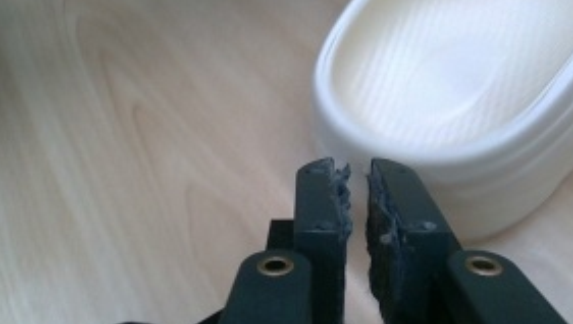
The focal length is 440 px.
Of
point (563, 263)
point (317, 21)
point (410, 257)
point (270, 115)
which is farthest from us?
point (317, 21)

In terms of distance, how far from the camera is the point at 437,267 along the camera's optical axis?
0.242 feet

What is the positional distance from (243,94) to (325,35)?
0.050 meters

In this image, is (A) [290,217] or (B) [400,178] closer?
(B) [400,178]

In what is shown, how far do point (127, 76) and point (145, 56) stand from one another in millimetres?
15

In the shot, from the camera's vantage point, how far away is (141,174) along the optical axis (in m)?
0.195

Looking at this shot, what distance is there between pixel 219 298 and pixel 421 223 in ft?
0.334

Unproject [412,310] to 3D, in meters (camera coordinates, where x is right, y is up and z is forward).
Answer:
(0.022, -0.026, 0.076)

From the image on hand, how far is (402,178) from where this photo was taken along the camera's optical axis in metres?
0.092

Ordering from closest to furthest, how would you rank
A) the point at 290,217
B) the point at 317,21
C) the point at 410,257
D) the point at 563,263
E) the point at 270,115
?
the point at 410,257 → the point at 563,263 → the point at 290,217 → the point at 270,115 → the point at 317,21

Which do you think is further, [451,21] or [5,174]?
[5,174]

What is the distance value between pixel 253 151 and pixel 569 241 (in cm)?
12.2

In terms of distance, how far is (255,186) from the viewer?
17.9 cm

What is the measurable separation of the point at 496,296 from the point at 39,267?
177 millimetres

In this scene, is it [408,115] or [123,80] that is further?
[123,80]

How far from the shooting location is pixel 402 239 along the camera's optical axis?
75 millimetres

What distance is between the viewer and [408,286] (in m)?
0.075

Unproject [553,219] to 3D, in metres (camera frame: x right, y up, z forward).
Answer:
(0.092, -0.020, 0.145)

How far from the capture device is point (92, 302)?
0.168m

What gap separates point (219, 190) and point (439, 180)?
0.315 ft

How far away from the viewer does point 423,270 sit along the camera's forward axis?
0.074m

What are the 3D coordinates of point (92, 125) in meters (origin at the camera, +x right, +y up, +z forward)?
(-0.091, 0.017, 0.218)

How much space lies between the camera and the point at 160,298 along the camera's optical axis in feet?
0.534
